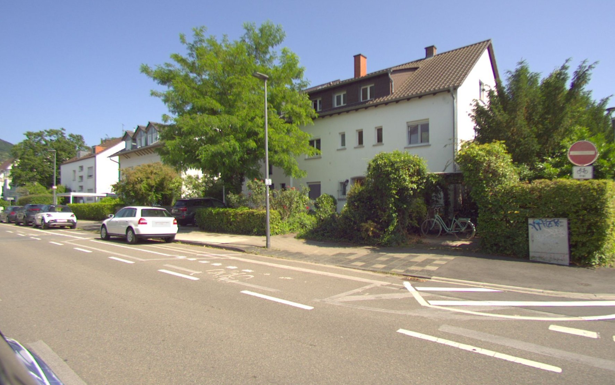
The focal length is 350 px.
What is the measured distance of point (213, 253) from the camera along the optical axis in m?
11.4

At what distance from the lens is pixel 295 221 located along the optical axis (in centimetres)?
1663

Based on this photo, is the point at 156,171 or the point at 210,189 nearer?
the point at 156,171

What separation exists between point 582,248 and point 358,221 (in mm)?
6181

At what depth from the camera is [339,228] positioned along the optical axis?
1256cm

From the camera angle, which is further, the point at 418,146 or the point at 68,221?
the point at 68,221

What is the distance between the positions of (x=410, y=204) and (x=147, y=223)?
9.57 meters

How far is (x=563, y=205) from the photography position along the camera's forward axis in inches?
317

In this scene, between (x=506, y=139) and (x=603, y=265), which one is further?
(x=506, y=139)

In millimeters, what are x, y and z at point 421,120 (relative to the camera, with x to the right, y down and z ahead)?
(5587, -3393, 16853)

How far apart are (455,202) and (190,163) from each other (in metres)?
13.1

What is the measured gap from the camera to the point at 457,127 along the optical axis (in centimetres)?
1577

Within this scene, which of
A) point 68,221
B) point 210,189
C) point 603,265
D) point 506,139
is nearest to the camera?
point 603,265

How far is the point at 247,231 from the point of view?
15.8 meters

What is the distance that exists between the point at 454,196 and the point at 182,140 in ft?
42.1

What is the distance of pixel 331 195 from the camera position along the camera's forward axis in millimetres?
20343

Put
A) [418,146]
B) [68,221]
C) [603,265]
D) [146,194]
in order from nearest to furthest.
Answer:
[603,265]
[418,146]
[68,221]
[146,194]

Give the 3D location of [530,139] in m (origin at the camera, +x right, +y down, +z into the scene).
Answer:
(7.04, -1.62, 10.86)

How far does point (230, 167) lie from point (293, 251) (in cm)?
723

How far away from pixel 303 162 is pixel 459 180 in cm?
1222

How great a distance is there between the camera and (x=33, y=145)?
64306mm

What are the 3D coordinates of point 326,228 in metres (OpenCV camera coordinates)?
(0.74, 1.31, 13.15)

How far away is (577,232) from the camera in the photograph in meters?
7.90
